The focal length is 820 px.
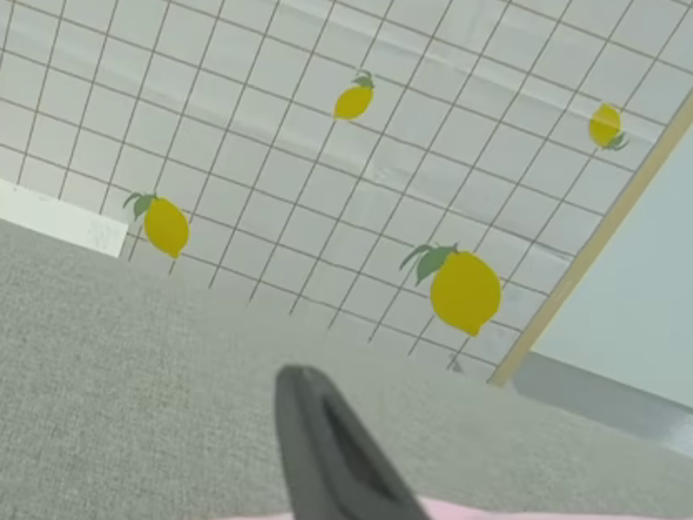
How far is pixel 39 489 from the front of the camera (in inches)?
8.94

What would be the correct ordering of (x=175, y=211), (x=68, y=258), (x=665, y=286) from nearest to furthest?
(x=68, y=258)
(x=175, y=211)
(x=665, y=286)

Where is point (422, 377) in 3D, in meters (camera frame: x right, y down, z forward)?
(0.035, 0.057, 0.420)

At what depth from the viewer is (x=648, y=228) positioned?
113.1 cm

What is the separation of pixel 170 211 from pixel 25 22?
248 mm

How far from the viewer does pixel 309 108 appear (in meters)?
0.85

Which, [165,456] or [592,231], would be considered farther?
[592,231]

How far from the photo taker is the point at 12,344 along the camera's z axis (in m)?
0.28

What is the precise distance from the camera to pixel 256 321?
1.285ft

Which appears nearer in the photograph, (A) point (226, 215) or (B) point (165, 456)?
(B) point (165, 456)

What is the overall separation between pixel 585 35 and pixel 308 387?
0.81 meters

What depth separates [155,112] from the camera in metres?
0.83

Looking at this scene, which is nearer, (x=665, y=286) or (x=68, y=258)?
(x=68, y=258)

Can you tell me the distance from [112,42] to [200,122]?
11.9 centimetres

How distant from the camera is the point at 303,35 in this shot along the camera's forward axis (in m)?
0.82

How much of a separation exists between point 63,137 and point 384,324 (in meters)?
0.41

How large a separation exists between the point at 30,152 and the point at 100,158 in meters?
0.08

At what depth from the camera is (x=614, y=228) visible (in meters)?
0.95

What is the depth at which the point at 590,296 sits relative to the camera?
3.839 feet

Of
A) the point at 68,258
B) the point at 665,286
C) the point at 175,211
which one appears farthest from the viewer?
the point at 665,286

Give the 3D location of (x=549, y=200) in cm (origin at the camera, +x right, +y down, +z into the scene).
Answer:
(19.2, -5.8, 92.7)

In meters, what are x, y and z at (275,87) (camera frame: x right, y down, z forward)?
(-0.072, -0.172, 0.840)

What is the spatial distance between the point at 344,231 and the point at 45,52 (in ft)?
1.20
